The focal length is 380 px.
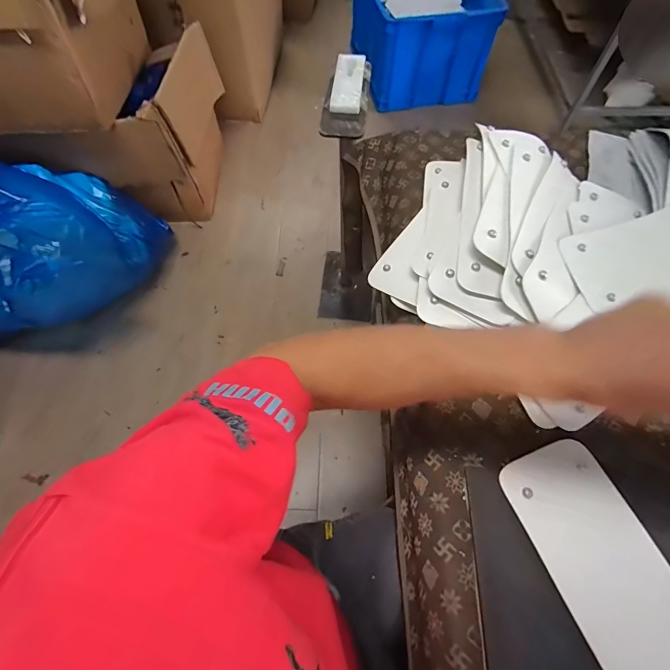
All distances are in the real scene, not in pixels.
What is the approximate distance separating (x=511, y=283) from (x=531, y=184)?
187mm

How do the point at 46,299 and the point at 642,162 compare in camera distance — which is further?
the point at 46,299

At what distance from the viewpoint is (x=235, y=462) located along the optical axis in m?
0.217

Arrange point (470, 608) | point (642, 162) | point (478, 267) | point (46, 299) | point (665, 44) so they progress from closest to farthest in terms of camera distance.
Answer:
point (470, 608) → point (478, 267) → point (642, 162) → point (46, 299) → point (665, 44)

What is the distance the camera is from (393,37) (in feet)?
5.218

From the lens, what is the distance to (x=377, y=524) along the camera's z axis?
53.8 cm

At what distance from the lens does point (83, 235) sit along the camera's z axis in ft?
3.493

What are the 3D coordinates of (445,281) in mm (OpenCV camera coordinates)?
(144, -69, 488)

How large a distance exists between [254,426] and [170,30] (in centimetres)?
185.5

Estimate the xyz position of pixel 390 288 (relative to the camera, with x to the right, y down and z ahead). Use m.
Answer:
(0.082, -0.068, 0.549)

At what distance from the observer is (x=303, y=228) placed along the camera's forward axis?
61.72 inches

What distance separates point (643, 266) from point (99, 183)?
1.470 metres

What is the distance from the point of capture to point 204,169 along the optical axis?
4.988 ft

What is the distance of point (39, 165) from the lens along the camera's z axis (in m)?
1.167

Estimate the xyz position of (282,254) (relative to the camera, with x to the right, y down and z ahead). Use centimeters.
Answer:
(-21.3, -33.0, 153.2)

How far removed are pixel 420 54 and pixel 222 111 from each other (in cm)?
92.6

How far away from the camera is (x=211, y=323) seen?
138.8cm

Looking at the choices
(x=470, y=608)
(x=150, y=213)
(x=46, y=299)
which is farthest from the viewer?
(x=150, y=213)

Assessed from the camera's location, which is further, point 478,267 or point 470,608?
point 478,267

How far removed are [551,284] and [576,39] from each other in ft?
7.669

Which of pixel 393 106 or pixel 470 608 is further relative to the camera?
pixel 393 106

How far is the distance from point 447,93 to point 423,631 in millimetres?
2174

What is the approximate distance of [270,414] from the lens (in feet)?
0.873
